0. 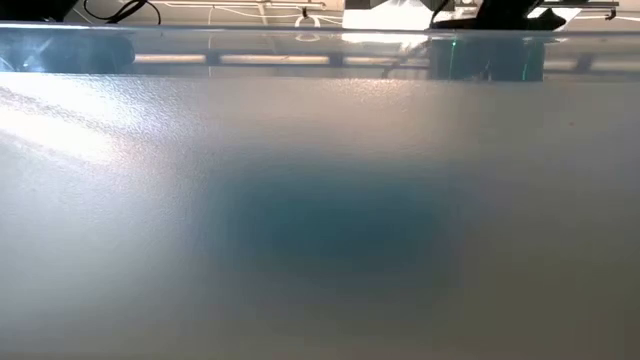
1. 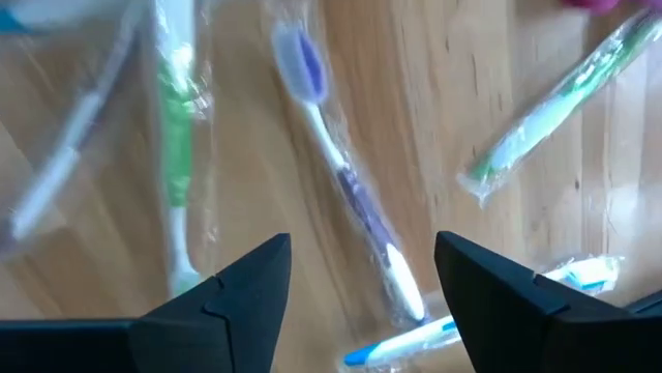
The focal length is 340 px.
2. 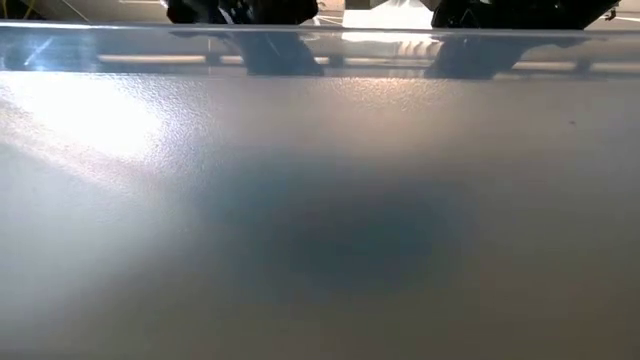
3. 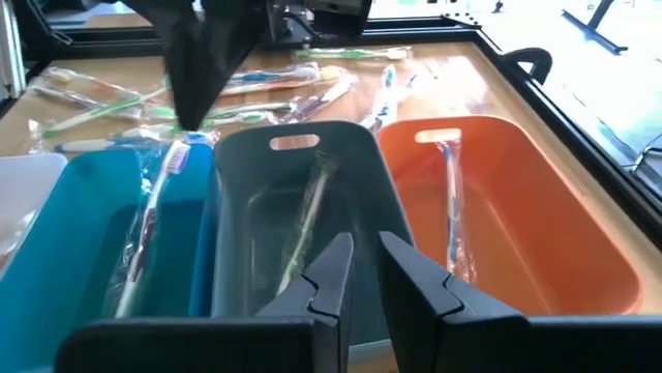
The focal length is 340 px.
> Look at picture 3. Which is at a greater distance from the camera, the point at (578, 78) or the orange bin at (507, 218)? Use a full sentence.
Ranking the point at (578, 78) and the orange bin at (507, 218) by depth, the farther comes out as the point at (578, 78).
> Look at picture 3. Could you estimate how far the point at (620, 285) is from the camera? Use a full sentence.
The range from the camera to the point at (620, 285) is 0.223 m.
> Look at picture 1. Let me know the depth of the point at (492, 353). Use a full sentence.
The distance from the camera to the point at (492, 353) comes out to 0.075 m.
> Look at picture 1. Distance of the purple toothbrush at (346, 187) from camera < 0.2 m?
yes
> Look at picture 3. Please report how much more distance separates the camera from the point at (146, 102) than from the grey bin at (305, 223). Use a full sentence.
The depth of the point at (146, 102) minus the depth of the grey bin at (305, 223) comes out to 0.140 m.
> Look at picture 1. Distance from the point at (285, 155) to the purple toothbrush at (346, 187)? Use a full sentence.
The purple toothbrush at (346, 187) and the point at (285, 155) are 0.034 m apart.
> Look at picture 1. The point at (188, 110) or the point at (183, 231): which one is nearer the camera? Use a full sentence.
In the comparison between the point at (188, 110) and the point at (183, 231), the closer to the camera is the point at (188, 110).
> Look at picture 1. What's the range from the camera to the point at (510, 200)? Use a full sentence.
The estimated depth of the point at (510, 200) from the camera is 0.190 m.
